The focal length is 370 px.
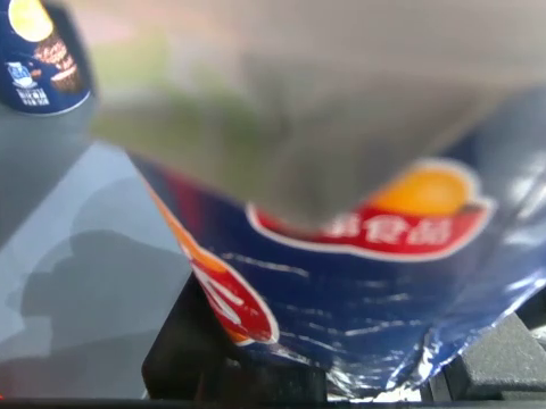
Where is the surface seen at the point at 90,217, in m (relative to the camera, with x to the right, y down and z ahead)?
(-0.125, 0.009, 0.261)

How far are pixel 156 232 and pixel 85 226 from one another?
0.05 metres

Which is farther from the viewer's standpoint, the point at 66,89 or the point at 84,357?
the point at 66,89

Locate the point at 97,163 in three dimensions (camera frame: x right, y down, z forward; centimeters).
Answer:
(-13.0, -3.1, 28.3)

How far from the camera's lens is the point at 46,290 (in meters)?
0.23

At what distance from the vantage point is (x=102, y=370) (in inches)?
8.44

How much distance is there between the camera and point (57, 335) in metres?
0.22

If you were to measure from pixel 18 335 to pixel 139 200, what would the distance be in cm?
10.8

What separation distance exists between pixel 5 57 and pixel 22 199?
0.10 metres

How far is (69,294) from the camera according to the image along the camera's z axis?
23.3cm

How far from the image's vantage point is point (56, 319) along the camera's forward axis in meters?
0.22

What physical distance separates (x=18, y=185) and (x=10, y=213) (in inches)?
0.84

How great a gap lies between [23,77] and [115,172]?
3.45 inches

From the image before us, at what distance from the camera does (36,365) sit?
21.0cm

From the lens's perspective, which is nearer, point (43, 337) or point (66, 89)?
point (43, 337)

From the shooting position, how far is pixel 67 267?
0.24 m

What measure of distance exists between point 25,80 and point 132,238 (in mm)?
136

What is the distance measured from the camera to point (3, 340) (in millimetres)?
214

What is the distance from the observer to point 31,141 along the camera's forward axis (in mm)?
282

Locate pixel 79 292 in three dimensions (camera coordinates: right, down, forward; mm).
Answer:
(-119, 54, 234)
